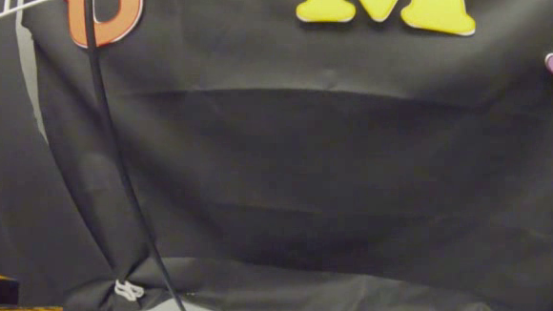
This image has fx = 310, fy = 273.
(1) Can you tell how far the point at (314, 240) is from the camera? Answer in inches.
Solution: ~32.5 in
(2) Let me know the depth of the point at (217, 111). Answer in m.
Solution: ~0.675 m
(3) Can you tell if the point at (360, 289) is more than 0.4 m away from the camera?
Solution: yes
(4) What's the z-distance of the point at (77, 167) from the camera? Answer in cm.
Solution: ~73.3 cm
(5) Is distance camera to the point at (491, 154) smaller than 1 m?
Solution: yes
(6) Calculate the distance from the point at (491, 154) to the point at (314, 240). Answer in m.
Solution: ~0.552 m
